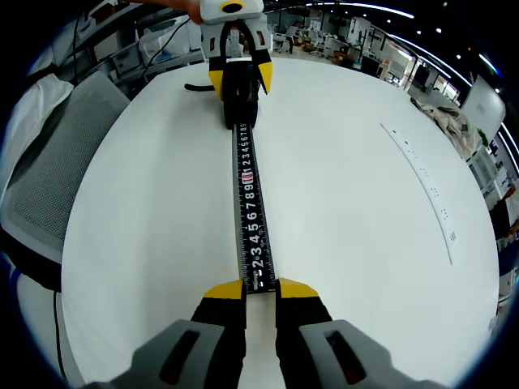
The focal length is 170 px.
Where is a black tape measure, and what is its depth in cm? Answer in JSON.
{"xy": [258, 275], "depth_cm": 11.5}
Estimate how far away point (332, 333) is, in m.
0.050
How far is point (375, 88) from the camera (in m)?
0.409
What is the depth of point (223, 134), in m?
0.215
